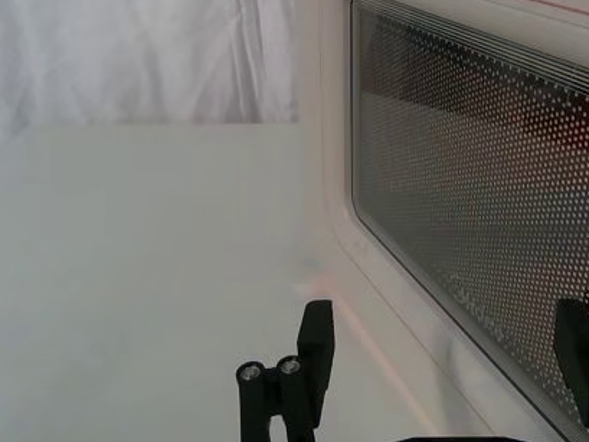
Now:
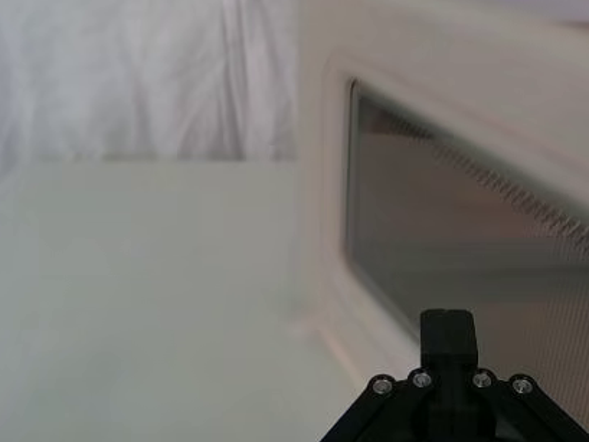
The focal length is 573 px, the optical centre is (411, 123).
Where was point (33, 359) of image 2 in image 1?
[14, 316]
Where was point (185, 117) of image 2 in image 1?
[198, 79]
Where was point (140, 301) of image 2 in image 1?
[134, 259]
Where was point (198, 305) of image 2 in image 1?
[196, 264]
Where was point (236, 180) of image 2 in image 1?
[249, 141]
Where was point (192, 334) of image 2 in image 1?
[186, 293]
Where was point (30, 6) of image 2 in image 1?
out of view
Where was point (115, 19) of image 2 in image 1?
out of view
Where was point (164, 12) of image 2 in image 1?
out of view
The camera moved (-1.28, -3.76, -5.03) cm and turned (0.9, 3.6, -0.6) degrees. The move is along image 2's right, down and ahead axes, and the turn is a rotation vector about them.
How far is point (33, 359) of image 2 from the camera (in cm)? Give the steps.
In image 1: (14, 316)
Lens distortion: small
With the camera's turn undone = (14, 316) rotated by (-0.9, -3.6, 0.6) degrees = (-46, 331)
Shift in x = -46 - 33 = -79 px
Pixels from centre = -46 - 411 = -457 px
Depth = (focal length * move right - pixels from centre * move ahead) / shift = (573 * (-1.28) - (-457) * (-5.03)) / (-79) = (-733.44 - 2298.71) / (-79) = -3032.15 / (-79) = 38.4 cm
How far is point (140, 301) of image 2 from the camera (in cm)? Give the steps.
In image 1: (134, 259)
Lens distortion: small
With the camera's turn undone = (134, 259) rotated by (-0.9, -3.6, 0.6) degrees = (85, 270)
Shift in x = 85 - 140 = -55 px
Pixels from centre = 85 - 411 = -326 px
Depth = (focal length * move right - pixels from centre * move ahead) / shift = (573 * (-1.28) - (-326) * (-5.03)) / (-55) = (-733.44 - 1639.78) / (-55) = -2373.22 / (-55) = 43.1 cm
